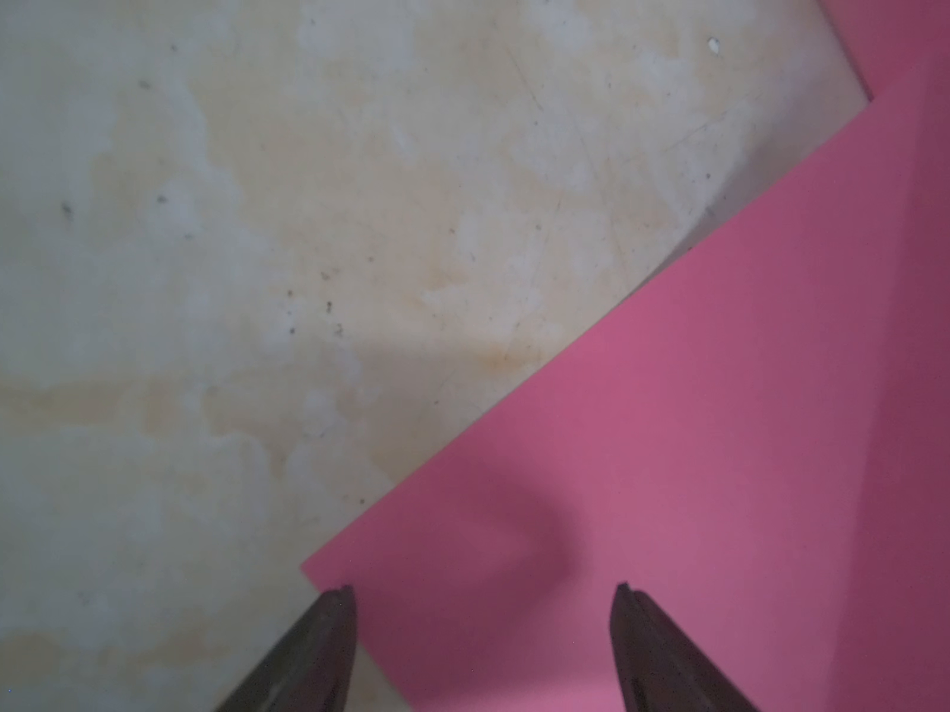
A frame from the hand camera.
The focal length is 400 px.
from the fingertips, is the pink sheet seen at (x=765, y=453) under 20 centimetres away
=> yes
